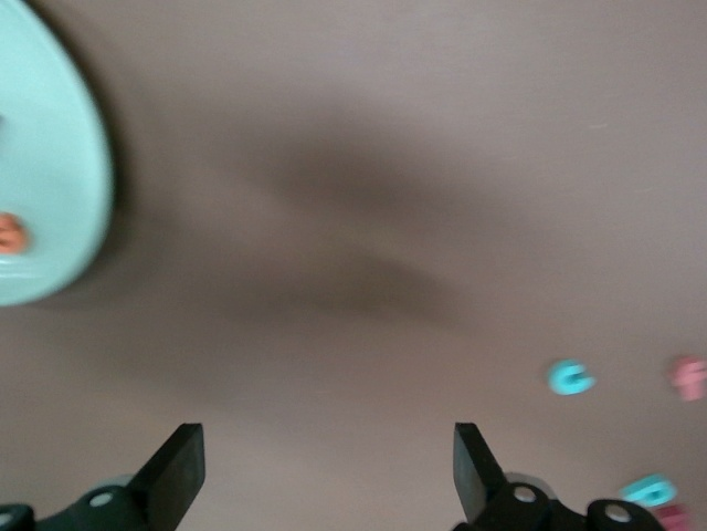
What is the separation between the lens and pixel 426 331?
291 mm

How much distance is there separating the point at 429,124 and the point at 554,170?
0.08 meters

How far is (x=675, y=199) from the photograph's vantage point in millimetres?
249

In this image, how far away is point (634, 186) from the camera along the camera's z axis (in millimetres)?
247

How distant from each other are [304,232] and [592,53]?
0.602 feet

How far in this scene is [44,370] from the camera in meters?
0.32

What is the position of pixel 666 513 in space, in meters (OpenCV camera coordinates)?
(0.258, 0.202, 0.354)

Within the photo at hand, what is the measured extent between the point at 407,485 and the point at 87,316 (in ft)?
0.91

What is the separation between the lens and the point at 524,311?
0.28m

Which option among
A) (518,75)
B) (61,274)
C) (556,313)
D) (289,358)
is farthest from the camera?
(289,358)

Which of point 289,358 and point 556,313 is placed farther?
point 289,358

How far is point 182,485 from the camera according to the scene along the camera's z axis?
0.432ft

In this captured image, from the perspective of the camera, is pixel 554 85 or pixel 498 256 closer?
pixel 554 85

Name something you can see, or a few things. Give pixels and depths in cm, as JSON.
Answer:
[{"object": "orange letter", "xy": [10, 236], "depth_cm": 25.7}, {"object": "green plate", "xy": [55, 167], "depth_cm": 24.4}]

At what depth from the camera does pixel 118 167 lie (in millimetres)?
251

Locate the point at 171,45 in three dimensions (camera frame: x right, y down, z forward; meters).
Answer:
(-0.098, -0.118, 0.224)

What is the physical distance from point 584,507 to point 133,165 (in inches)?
16.91

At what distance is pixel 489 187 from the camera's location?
0.25 m
